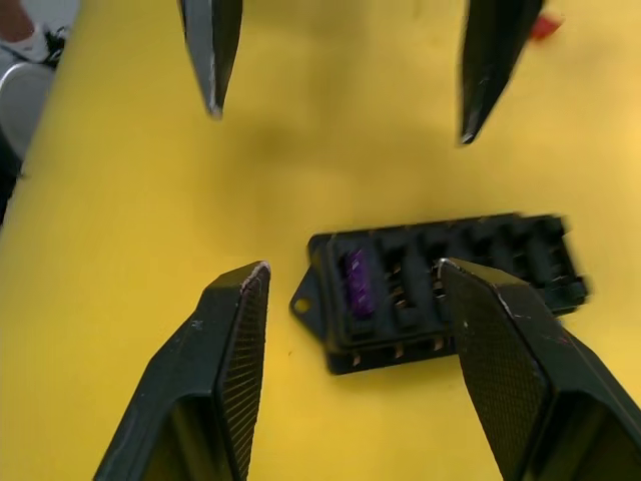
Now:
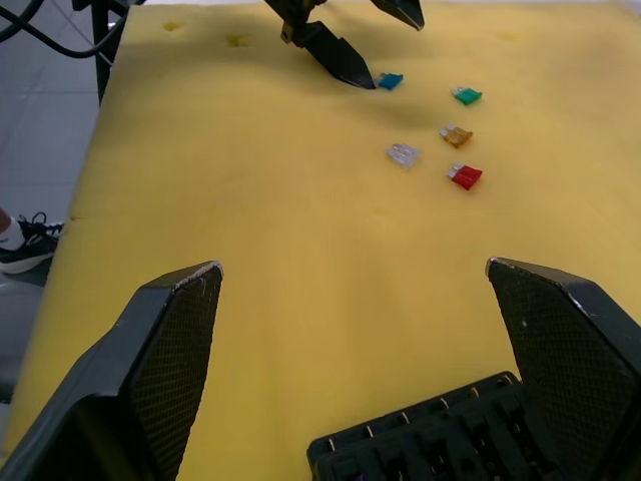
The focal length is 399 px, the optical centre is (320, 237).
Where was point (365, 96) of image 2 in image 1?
out of view
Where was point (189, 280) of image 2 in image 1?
on the gripper
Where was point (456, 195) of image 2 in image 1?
hidden
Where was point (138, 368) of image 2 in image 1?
on the gripper
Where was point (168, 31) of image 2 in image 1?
out of view
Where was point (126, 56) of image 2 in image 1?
out of view
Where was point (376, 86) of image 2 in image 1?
out of view
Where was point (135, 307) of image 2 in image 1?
on the gripper
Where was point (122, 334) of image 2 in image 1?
on the gripper
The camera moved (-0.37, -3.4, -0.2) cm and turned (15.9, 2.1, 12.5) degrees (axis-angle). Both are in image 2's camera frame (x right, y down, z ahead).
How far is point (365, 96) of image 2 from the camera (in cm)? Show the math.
Match in image 1: out of view, so can't triangulate
Depth by eye ≈ 31.1 cm
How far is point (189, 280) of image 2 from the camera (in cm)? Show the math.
Match in image 1: it moves with the camera, so can't triangulate
Depth by eye ≈ 8.2 cm
